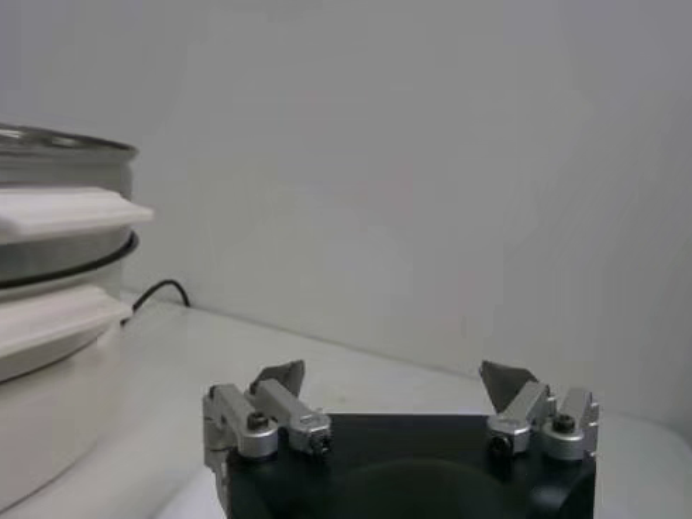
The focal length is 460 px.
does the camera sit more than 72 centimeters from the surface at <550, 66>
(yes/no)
no

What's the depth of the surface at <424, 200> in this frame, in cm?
52.4 centimeters

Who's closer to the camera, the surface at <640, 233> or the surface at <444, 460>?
the surface at <444, 460>

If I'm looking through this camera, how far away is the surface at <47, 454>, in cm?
29.9 centimeters

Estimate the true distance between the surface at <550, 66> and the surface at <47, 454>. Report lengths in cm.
53.0 centimeters

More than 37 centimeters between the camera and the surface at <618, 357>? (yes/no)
yes

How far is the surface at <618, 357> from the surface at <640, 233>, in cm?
13.6 centimeters

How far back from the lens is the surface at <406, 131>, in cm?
51.8 centimeters

